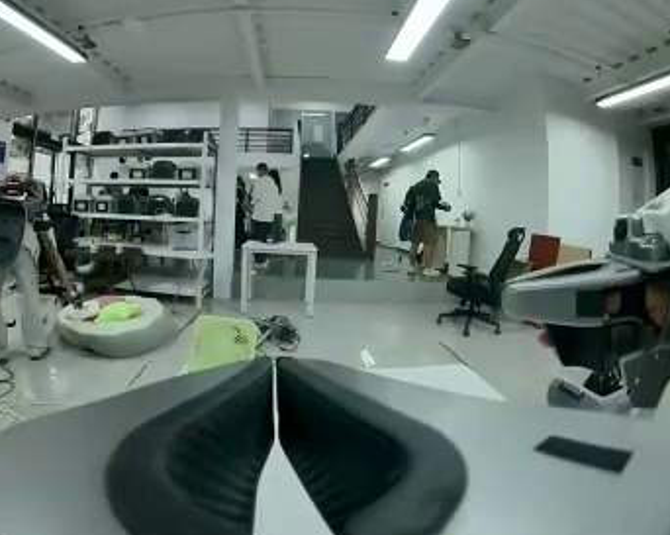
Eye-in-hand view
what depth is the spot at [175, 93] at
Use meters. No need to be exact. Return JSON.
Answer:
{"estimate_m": 2.97}
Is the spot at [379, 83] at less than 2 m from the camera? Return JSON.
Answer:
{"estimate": false}
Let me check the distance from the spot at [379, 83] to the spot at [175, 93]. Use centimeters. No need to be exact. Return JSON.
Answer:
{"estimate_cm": 265}
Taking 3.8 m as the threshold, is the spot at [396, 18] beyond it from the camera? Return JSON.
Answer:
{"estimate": false}
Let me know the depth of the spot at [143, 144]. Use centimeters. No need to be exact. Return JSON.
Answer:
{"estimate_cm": 271}
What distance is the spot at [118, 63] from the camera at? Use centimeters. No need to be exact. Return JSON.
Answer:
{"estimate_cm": 232}
